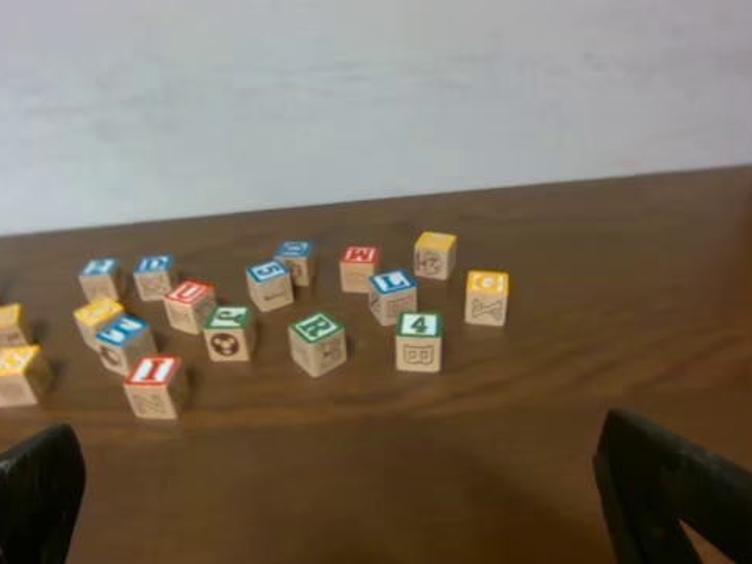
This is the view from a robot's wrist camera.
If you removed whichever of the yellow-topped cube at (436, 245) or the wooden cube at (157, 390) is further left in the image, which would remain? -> the yellow-topped cube
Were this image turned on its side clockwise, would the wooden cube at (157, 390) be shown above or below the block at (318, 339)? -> above
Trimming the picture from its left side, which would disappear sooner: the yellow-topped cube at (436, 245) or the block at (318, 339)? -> the block
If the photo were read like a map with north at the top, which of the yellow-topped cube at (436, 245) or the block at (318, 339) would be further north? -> the yellow-topped cube
